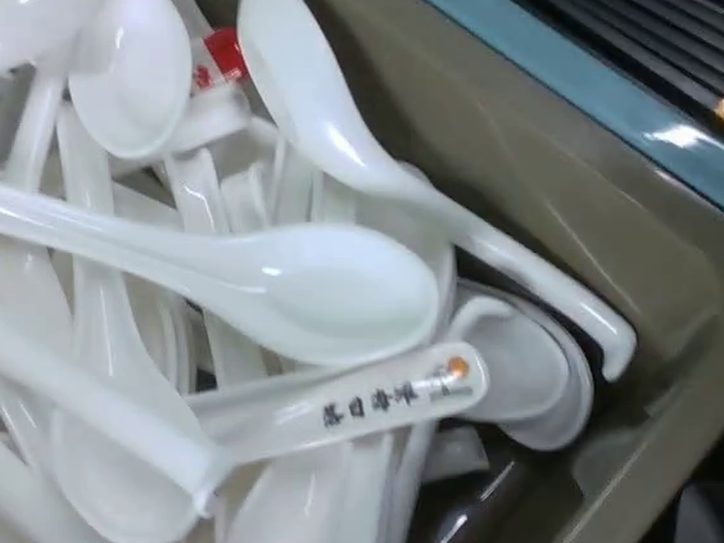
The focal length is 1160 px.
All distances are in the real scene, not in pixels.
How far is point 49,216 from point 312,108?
8.1 centimetres

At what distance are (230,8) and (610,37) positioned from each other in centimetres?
13.5

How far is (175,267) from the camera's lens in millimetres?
323

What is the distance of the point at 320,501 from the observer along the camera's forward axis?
0.983ft

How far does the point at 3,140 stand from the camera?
1.155 ft

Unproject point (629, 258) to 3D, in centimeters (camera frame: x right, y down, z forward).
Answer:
(7.4, -0.4, 32.3)

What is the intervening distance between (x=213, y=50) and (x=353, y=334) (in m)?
0.11

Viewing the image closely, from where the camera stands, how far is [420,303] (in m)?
0.32

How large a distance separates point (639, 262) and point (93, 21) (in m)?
0.18

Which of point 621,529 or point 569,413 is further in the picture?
point 569,413

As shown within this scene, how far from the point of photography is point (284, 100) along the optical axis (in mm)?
341

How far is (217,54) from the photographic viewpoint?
0.36 m

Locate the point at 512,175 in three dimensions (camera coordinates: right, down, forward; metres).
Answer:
(0.044, -0.028, 0.337)

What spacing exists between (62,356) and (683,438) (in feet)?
0.53

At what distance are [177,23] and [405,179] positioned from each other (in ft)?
0.28

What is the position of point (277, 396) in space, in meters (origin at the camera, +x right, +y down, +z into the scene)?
(-0.023, 0.034, 0.314)

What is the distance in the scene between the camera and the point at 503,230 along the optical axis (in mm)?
355

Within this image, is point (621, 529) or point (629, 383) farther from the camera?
point (629, 383)

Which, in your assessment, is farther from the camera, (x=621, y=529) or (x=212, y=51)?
(x=212, y=51)

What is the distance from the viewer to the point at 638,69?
407 millimetres

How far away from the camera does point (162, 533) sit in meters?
0.29
